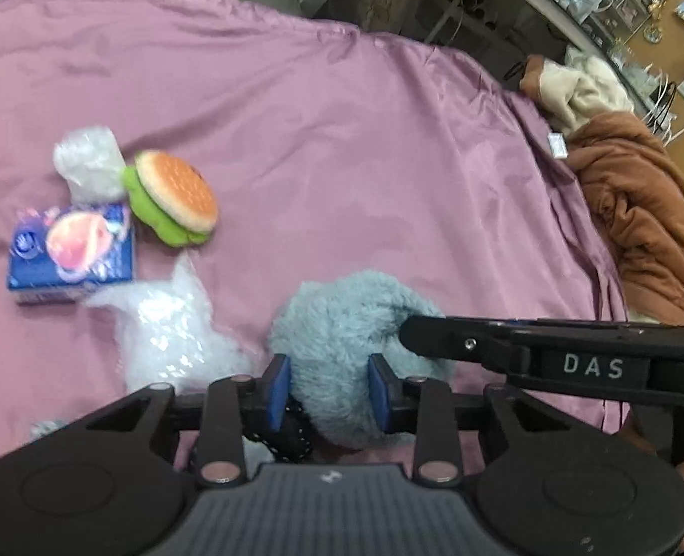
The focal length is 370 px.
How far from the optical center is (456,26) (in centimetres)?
71.8

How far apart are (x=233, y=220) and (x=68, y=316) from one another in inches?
4.59

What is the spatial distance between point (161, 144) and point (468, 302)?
9.55 inches

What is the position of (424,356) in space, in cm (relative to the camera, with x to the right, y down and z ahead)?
(3.5, 3.3, 15.3)

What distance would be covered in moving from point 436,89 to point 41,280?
0.461 meters

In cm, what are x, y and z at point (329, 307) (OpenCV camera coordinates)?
(-0.5, 1.2, 15.9)

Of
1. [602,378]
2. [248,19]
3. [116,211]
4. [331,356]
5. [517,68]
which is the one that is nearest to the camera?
[602,378]

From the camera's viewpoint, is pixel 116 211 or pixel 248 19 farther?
pixel 248 19

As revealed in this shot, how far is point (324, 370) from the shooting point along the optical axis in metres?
0.146

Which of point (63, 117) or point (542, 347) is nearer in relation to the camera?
point (542, 347)

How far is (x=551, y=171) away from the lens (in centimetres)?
49.8

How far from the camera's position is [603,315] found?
36.2 cm

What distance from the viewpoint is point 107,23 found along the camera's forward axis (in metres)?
0.250

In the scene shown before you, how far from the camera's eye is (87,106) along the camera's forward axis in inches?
8.34

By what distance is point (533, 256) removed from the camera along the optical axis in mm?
371

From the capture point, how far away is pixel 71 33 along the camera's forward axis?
22.7cm

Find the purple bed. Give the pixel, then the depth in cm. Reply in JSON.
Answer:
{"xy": [334, 141], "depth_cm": 30.2}

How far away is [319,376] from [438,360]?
54mm

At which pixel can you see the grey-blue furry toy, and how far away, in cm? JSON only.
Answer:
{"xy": [349, 337], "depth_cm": 15.1}
